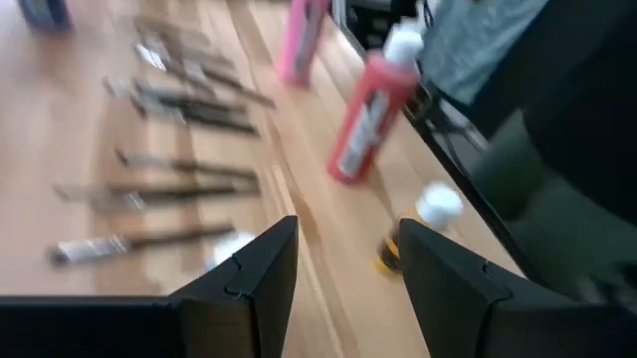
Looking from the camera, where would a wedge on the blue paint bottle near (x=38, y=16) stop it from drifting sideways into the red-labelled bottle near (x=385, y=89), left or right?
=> right
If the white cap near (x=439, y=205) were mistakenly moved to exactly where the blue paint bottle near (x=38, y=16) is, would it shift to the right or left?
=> left
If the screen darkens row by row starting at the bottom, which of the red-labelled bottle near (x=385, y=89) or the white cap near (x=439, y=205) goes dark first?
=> the white cap
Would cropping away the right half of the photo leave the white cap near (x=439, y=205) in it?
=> no
